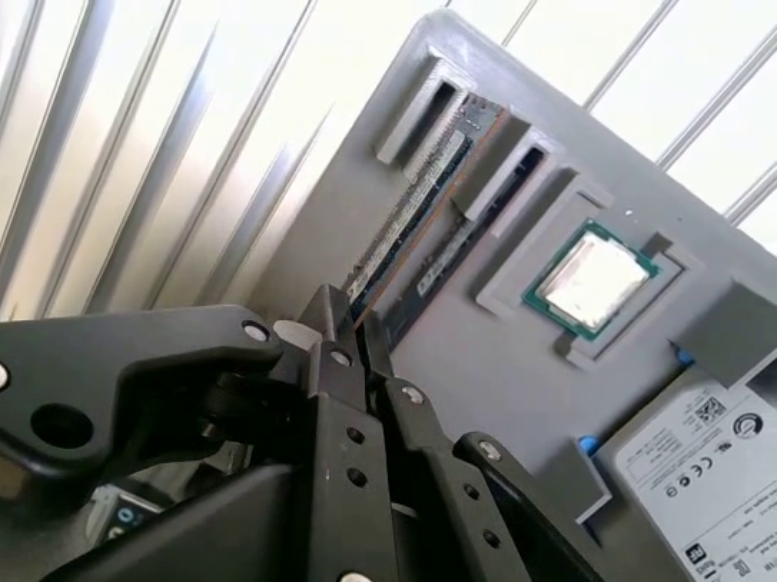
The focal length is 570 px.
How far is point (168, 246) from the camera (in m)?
0.230
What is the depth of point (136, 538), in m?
0.064
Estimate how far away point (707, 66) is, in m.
0.194
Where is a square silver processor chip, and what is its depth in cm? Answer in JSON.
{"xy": [597, 275], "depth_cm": 21.2}
